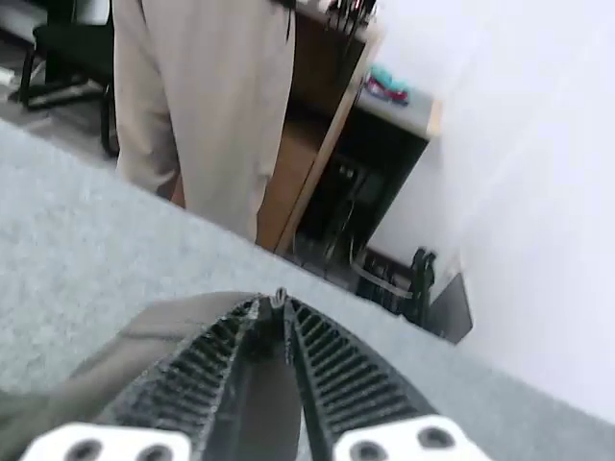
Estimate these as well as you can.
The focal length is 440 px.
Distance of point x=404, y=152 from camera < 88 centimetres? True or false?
False
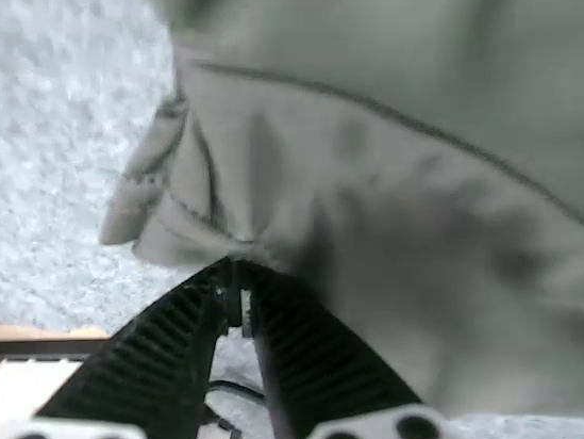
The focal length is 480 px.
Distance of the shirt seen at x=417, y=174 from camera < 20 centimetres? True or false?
True
